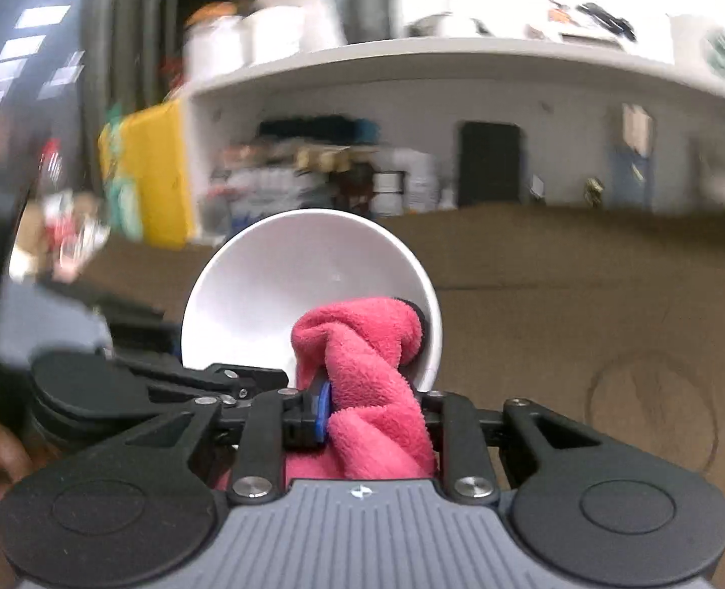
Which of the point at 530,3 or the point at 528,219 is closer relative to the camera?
the point at 528,219

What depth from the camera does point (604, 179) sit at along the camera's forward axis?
1.230 feet

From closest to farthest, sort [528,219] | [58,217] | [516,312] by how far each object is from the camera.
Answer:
1. [516,312]
2. [528,219]
3. [58,217]

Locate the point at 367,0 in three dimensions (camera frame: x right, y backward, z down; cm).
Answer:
(3.1, -187.3, -189.5)

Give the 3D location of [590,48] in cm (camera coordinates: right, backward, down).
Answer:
(18.1, -20.9, -19.6)

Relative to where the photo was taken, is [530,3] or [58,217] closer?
[58,217]

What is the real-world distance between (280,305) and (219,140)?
15.19 inches

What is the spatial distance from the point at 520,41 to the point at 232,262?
0.278 meters

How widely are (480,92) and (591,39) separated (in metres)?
2.662

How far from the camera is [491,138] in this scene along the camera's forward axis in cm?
32.0

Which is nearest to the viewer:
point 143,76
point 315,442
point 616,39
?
point 315,442

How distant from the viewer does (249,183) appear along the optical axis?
446 millimetres

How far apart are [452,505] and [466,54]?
335mm

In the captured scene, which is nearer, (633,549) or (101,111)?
(633,549)

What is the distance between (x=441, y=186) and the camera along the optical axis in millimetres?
433

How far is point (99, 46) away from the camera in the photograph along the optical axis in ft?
2.225

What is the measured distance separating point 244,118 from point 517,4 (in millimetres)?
2785

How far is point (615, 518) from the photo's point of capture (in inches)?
1.65

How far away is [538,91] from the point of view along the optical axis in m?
0.384

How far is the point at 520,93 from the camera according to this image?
396 millimetres

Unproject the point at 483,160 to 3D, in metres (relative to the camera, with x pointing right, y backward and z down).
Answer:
(0.116, -0.333, -0.129)

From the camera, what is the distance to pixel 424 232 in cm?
34.5

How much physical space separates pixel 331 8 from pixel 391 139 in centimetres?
22.2
